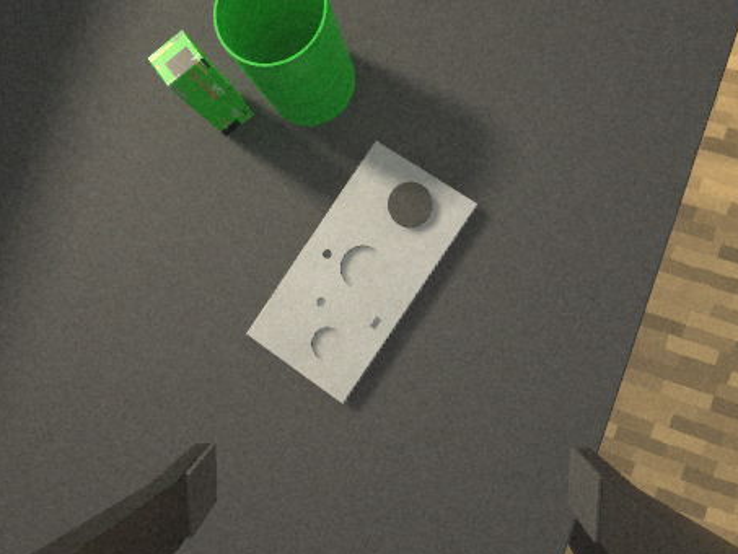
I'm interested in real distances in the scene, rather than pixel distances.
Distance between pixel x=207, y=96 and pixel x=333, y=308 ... 0.20 m
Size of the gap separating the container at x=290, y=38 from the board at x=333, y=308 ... 0.05 m
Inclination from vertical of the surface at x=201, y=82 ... 0°
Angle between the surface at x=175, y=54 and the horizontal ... 0°
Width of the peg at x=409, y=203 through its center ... 0.04 m
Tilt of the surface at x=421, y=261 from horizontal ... 0°
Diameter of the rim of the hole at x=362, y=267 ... 0.04 m
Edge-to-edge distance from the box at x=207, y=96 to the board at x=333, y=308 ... 0.11 m
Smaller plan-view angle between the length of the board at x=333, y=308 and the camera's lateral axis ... 56°
